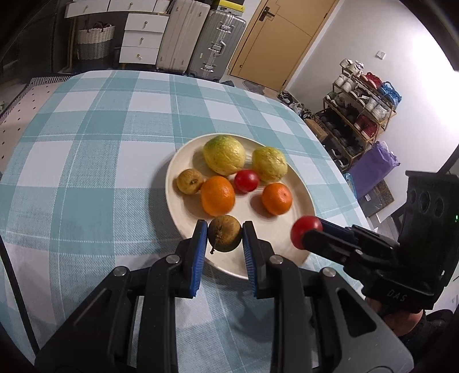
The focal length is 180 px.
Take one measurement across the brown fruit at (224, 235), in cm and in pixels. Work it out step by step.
True span ~ 2.7 cm
Opposite edges: (222, 215), (227, 252)
Span in pixels = sqrt((227 - 222)**2 + (252 - 215)**2) = 37 px
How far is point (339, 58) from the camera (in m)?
1.632
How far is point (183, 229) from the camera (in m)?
0.177
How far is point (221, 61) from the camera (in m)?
1.559
